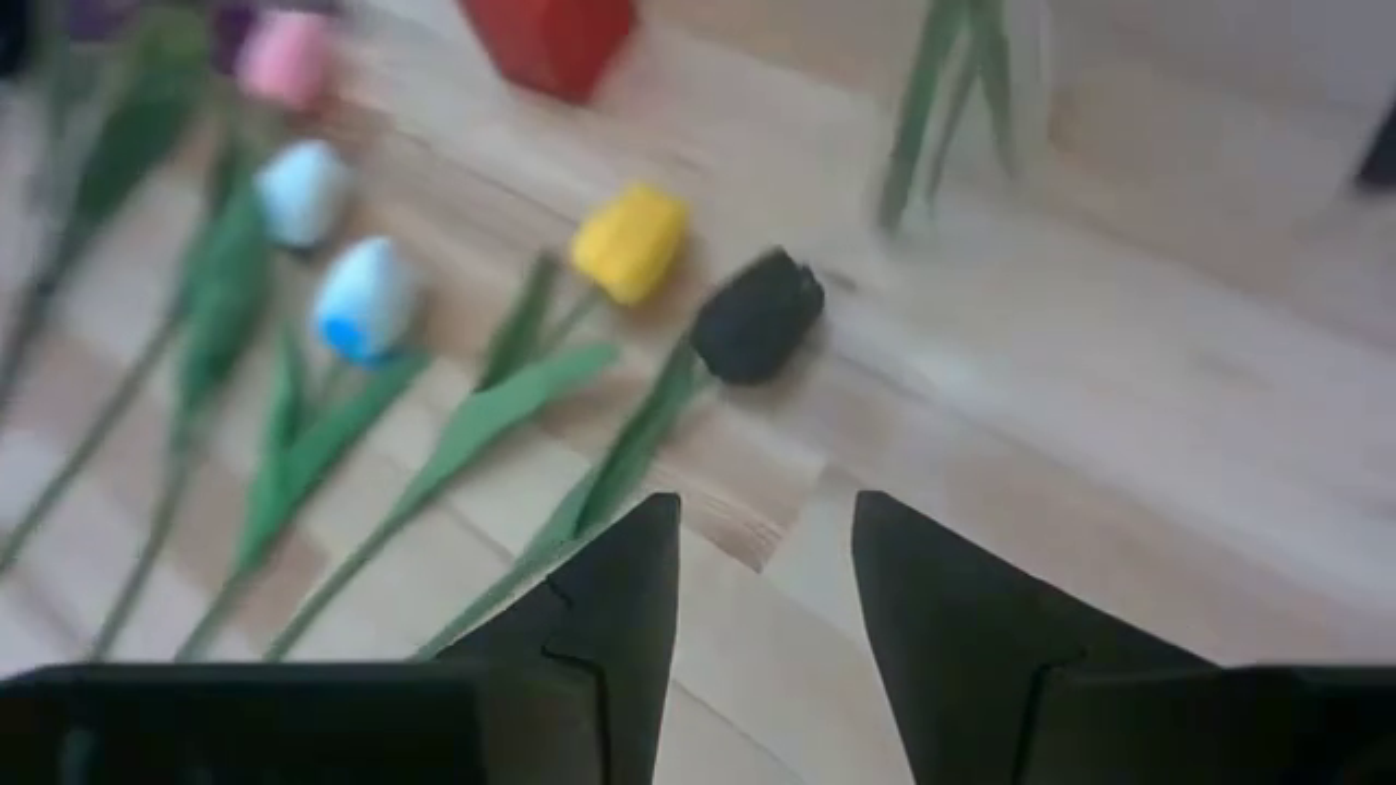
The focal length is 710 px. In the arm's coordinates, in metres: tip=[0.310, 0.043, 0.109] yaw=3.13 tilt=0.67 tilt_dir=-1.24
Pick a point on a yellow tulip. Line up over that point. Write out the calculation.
Yellow tulip: at (627, 240)
Where the gripper would land: (833, 555)
Offset right in the picture ≈ -0.064 m
Offset up in the picture ≈ 0.107 m
Picture right, in the arm's axes = (cos(yaw), sin(yaw)) = (cos(3.13), sin(3.13)) = (-1.000, 0.012)
Picture up, in the arm's axes = (-sin(yaw), cos(yaw)) = (-0.012, -1.000)
Move = offset right × picture right + offset up × picture up = -0.064 × (-1.000, 0.012) + 0.107 × (-0.012, -1.000) = (0.063, -0.108) m
Target = tip + move = (0.310, 0.043) + (0.063, -0.108) = (0.373, -0.065) m
Length of the move = √(0.063² + (-0.108)²) = 0.125 m
Already lined up (within 0.02 m)? 0.125 ≥ 0.02, so no
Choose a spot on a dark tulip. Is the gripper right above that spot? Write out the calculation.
Dark tulip: at (757, 317)
Where the gripper would land: (833, 555)
Offset right in the picture ≈ -0.018 m
Offset up in the picture ≈ 0.072 m
Picture right, in the arm's axes = (cos(yaw), sin(yaw)) = (cos(3.13), sin(3.13)) = (-1.000, 0.012)
Picture up, in the arm's axes = (-sin(yaw), cos(yaw)) = (-0.012, -1.000)
Move = offset right × picture right + offset up × picture up = -0.018 × (-1.000, 0.012) + 0.072 × (-0.012, -1.000) = (0.017, -0.072) m
Target = tip + move = (0.310, 0.043) + (0.017, -0.072) = (0.327, -0.029) m
Length of the move = √(0.017² + (-0.072)²) = 0.074 m
Lined up (within 0.02 m)? 0.074 ≥ 0.02, so no
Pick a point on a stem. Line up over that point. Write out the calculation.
Stem: at (123, 395)
Where the gripper would land: (833, 555)
Offset right in the picture ≈ -0.326 m
Offset up in the picture ≈ 0.075 m
Picture right, in the arm's axes = (cos(yaw), sin(yaw)) = (cos(3.13), sin(3.13)) = (-1.000, 0.012)
Picture up, in the arm's axes = (-sin(yaw), cos(yaw)) = (-0.012, -1.000)
Move = offset right × picture right + offset up × picture up = -0.326 × (-1.000, 0.012) + 0.075 × (-0.012, -1.000) = (0.325, -0.079) m
Target = tip + move = (0.310, 0.043) + (0.325, -0.079) = (0.635, -0.036) m
Length of the move = √(0.325² + (-0.079)²) = 0.334 m
Already lined up (within 0.02 m)? 0.334 ≥ 0.02, so no
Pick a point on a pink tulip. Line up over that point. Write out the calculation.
Pink tulip: at (284, 68)
Where the gripper would land: (833, 555)
Offset right in the picture ≈ -0.241 m
Offset up in the picture ≈ 0.222 m
Picture right, in the arm's axes = (cos(yaw), sin(yaw)) = (cos(3.13), sin(3.13)) = (-1.000, 0.012)
Picture up, in the arm's axes = (-sin(yaw), cos(yaw)) = (-0.012, -1.000)
Move = offset right × picture right + offset up × picture up = -0.241 × (-1.000, 0.012) + 0.222 × (-0.012, -1.000) = (0.238, -0.225) m
Target = tip + move = (0.310, 0.043) + (0.238, -0.225) = (0.548, -0.182) m
Length of the move = √(0.238² + (-0.225)²) = 0.328 m
Already lined up (within 0.02 m)? 0.328 ≥ 0.02, so no
